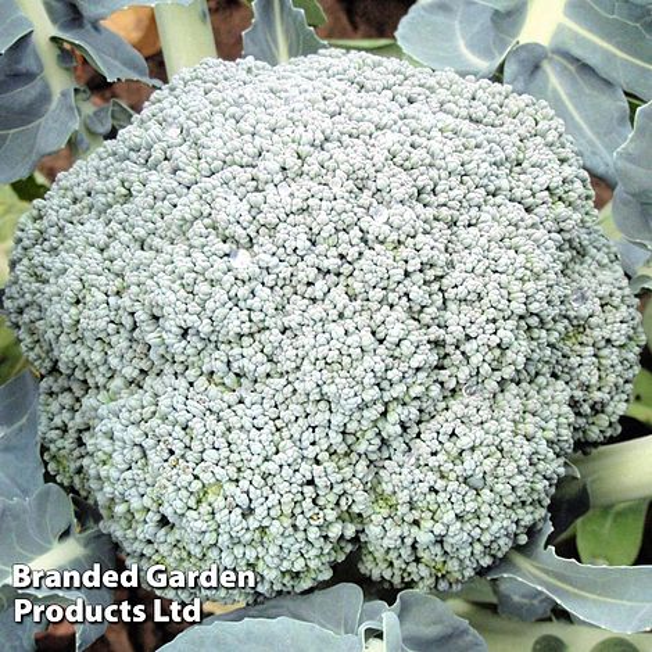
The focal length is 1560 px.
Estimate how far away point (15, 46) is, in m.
0.459
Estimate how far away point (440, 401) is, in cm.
40.6
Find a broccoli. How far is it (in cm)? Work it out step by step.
Position in the image: (322, 323)
Edge pixels: (22, 340), (633, 301)
Span in pixels = √((633 - 22)² + (340 - 301)²) = 612 px
Physical span ≈ 16.0 cm
Distance from the camera = focal length × physical span / span in pixels = 1560 × 16.0 / 612 = 40.8 cm
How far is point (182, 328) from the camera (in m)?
0.404
